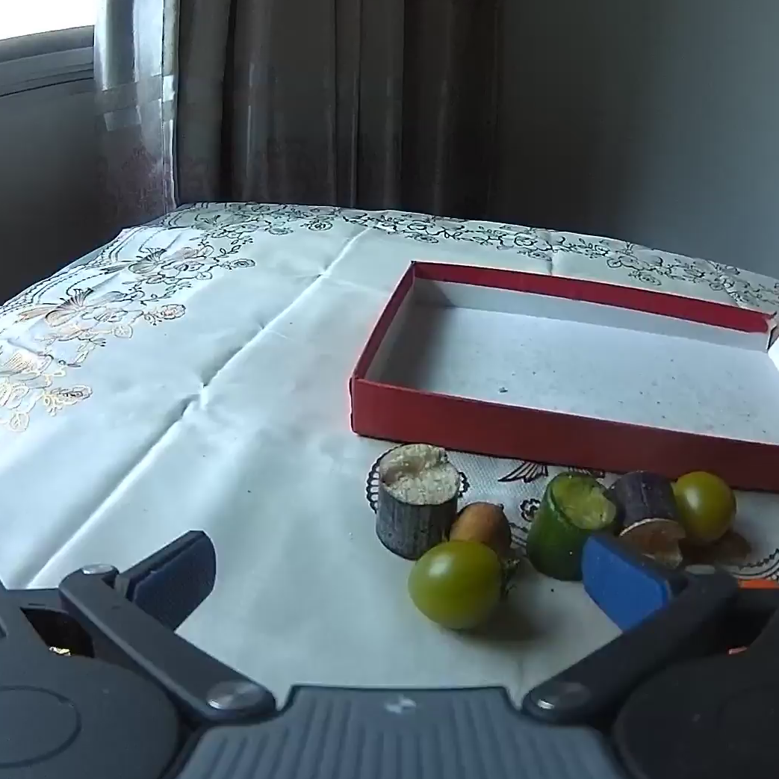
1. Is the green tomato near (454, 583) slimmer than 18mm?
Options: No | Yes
No
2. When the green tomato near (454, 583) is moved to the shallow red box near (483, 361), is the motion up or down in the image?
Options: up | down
up
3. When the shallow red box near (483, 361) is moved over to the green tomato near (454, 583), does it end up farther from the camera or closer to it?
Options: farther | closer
closer
